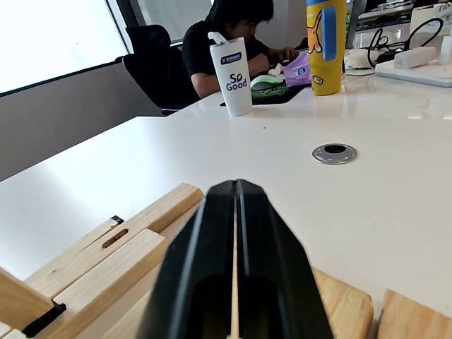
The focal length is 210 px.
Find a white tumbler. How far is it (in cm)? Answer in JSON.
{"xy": [229, 59], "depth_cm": 50.3}
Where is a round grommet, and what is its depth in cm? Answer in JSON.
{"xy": [330, 153], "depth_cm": 30.7}
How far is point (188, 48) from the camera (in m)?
0.949
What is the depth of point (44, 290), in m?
0.197
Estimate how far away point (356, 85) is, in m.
0.557
